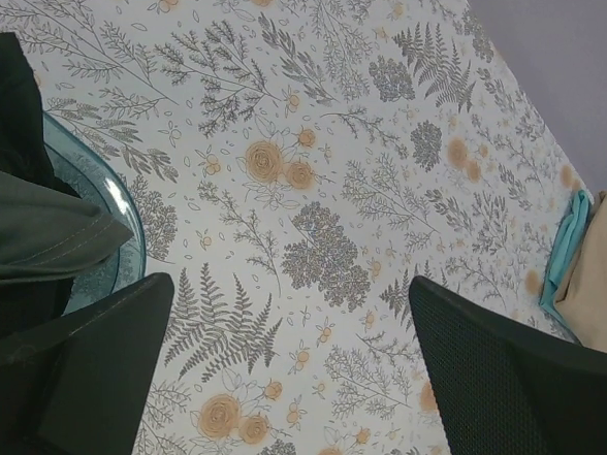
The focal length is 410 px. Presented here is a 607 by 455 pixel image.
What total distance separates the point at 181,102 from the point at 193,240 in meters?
0.12

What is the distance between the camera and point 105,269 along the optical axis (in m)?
0.24

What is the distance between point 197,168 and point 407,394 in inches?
14.35

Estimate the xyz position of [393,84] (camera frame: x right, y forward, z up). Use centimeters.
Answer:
(10.5, 47.6, 16.7)

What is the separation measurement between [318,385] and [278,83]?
0.31m

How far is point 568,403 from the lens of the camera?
0.06 meters

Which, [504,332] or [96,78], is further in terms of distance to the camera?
[96,78]

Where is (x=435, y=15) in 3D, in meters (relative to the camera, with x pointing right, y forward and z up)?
(0.165, 0.514, 0.266)

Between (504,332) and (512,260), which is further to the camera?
(512,260)

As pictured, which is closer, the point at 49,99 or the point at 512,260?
the point at 49,99

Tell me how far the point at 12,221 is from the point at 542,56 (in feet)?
2.23

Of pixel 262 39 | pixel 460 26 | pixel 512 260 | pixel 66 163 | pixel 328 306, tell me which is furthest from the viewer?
pixel 512 260

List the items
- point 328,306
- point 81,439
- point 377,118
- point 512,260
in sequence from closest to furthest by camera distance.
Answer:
point 81,439 < point 328,306 < point 377,118 < point 512,260

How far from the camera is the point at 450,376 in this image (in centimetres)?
11.0

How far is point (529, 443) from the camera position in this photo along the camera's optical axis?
75 mm

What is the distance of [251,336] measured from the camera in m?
0.38

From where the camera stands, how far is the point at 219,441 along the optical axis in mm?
359

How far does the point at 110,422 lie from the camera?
0.10m

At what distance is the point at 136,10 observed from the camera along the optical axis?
1.053 ft

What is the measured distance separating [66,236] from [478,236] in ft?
1.68

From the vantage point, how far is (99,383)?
3.70 inches

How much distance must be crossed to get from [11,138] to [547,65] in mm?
676

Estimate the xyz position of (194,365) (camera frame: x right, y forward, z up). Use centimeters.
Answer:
(-9.5, 34.7, -12.0)
